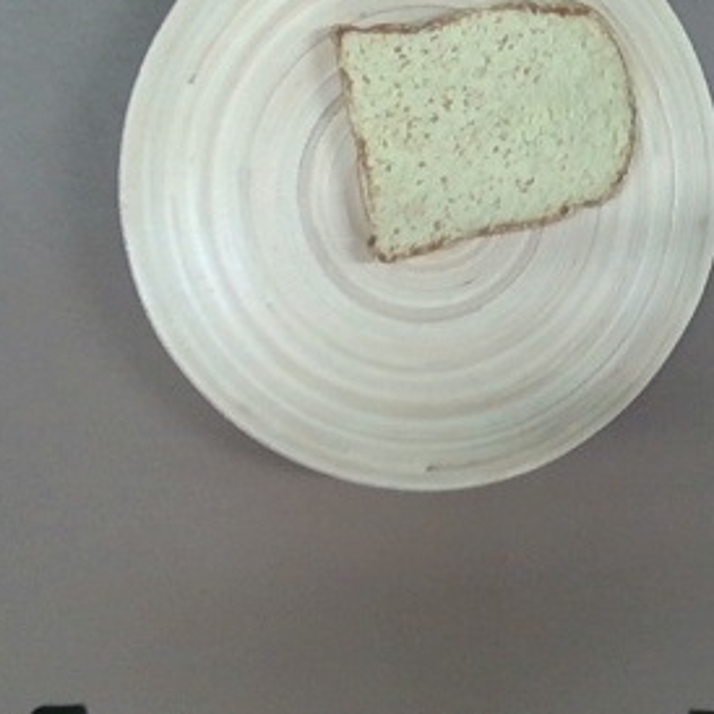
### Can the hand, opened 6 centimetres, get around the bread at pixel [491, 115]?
no

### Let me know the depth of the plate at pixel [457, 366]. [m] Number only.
0.55

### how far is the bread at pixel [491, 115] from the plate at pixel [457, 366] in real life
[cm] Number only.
13

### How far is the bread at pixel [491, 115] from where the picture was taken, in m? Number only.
0.51

